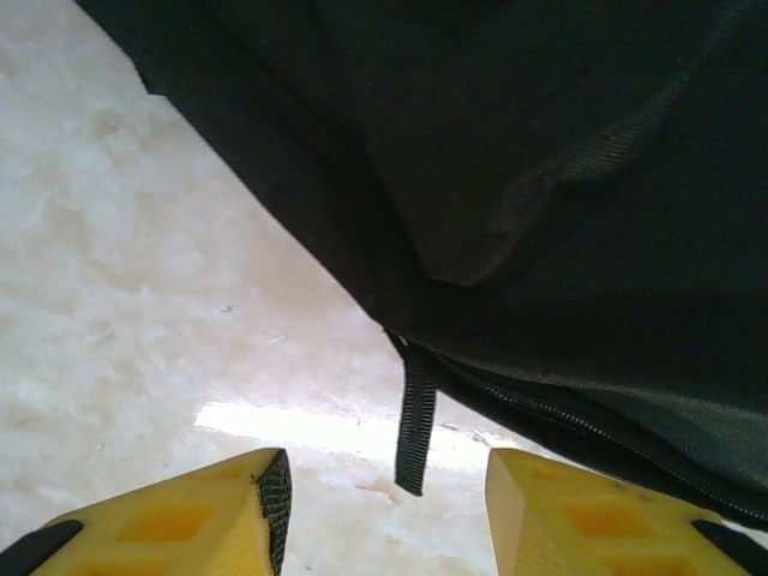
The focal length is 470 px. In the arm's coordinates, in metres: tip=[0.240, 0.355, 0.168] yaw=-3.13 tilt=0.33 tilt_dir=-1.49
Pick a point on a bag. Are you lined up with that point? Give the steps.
Bag: pixel (529, 180)
Going straight down, the gripper lands at: (389, 394)
Gap right in the image ≈ 0.033 m
Gap up in the image ≈ 0.059 m
Image right, in the arm's axes = (cos(yaw), sin(yaw)) = (cos(-3.13), sin(-3.13)) = (-1.000, -0.012)
Image up, in the arm's axes = (-sin(yaw), cos(yaw)) = (0.012, -1.000)
Move = gap right · image right + gap up · image up = 0.033 · (-1.000, -0.012) + 0.059 · (0.012, -1.000) = (-0.032, -0.059) m
Target = tip + move = (0.240, 0.355) + (-0.032, -0.059) = (0.208, 0.296) m
Distance to move = √((-0.032)² + (-0.059)²) = 0.067 m
Lined up (within 0.02 m)? 0.067 ≥ 0.02, so no
